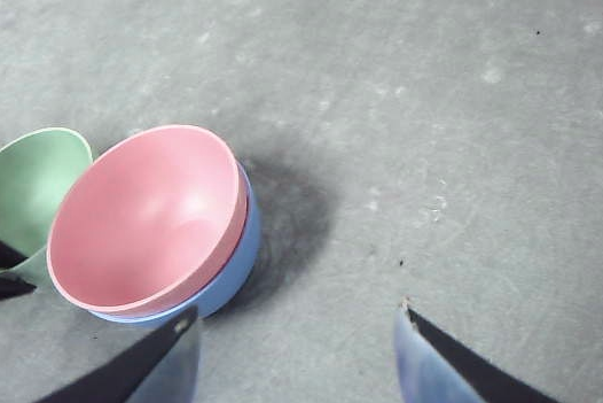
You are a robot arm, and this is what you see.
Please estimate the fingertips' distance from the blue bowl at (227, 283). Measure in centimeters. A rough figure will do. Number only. 21
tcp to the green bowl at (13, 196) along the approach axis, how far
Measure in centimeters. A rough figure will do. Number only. 35
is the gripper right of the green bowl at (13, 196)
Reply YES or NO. YES
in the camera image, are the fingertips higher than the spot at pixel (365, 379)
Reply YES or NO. YES
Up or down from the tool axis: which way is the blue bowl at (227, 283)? down
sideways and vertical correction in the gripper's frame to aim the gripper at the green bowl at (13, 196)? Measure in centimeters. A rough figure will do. left 27 / down 8
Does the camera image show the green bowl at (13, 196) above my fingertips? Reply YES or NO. YES
